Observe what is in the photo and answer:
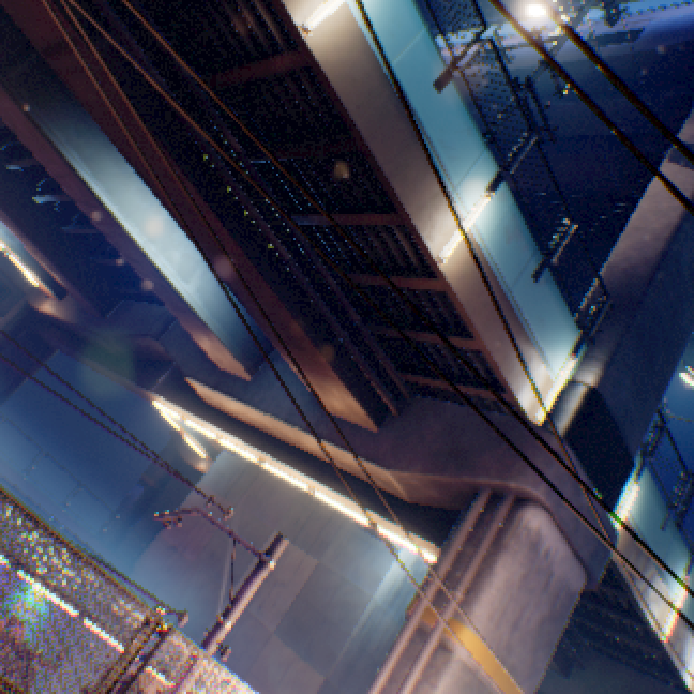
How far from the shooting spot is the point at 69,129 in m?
16.1

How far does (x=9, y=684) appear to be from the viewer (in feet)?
20.9

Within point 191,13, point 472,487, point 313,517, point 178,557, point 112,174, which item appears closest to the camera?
point 191,13

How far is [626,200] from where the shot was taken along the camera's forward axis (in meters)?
31.7

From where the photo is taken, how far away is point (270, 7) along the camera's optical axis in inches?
402

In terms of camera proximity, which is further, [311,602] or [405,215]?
[311,602]

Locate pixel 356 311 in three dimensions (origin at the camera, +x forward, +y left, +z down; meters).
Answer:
(16.56, -0.18, -0.95)

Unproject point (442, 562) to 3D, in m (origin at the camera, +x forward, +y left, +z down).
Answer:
(15.10, -1.82, 4.11)

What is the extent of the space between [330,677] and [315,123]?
21067mm

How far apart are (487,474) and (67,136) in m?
12.6

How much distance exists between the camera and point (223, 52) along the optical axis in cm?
1151

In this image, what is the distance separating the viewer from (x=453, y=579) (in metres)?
15.0

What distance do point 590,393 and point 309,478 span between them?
7978 mm

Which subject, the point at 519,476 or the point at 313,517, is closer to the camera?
the point at 519,476

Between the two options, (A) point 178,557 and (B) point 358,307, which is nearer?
(B) point 358,307

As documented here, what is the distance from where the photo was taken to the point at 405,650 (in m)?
14.8

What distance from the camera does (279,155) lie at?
12750 mm

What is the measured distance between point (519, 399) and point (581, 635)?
14223mm

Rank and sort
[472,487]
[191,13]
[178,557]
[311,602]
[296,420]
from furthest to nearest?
1. [178,557]
2. [311,602]
3. [296,420]
4. [472,487]
5. [191,13]

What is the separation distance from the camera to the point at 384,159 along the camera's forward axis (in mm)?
11508

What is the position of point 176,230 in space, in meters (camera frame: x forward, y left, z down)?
(18.77, 4.84, -3.34)

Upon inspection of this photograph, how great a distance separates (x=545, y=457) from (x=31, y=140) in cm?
1457

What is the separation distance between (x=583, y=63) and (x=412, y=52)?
52.0ft
